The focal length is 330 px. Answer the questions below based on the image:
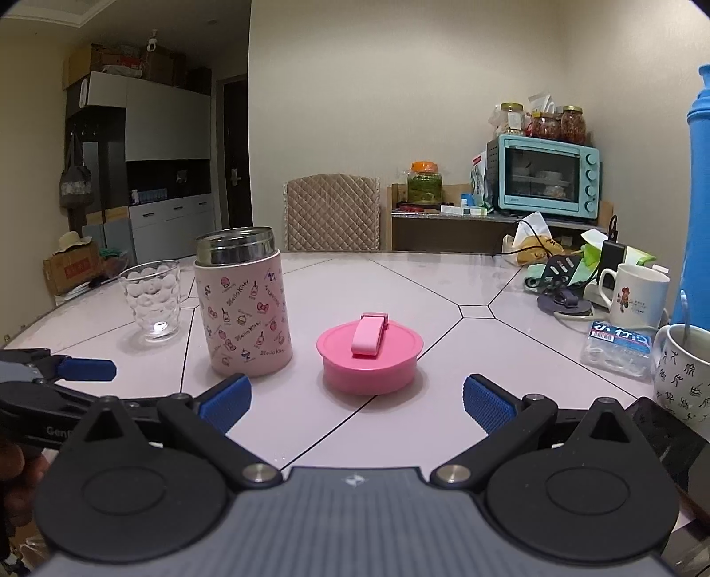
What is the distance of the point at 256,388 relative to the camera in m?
0.281

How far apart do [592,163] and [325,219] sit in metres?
1.157

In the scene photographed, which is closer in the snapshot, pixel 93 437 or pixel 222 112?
pixel 93 437

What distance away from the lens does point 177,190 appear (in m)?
2.776

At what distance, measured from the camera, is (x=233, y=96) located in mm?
2814

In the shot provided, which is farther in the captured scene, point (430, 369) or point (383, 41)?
point (383, 41)

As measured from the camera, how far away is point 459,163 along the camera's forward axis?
1.338 m

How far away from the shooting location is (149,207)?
2247 millimetres

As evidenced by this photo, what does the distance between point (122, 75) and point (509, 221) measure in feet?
9.119

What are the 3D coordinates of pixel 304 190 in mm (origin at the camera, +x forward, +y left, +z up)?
(1395, 231, 479)

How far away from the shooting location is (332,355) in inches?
10.55

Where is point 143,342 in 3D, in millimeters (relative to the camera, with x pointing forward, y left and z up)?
(362, 276, -56)

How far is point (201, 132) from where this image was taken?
8.977 feet

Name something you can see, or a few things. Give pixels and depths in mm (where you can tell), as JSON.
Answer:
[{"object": "plastic pack", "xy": [619, 351], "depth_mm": 252}, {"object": "toaster oven", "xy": [548, 180], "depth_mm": 1090}, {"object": "chair", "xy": [333, 213], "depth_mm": 1404}, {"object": "phone", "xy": [666, 426]}]

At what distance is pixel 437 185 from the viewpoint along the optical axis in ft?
4.255

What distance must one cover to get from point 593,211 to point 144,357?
143.6 centimetres

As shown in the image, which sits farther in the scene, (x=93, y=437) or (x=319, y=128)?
(x=319, y=128)

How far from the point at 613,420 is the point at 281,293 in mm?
277
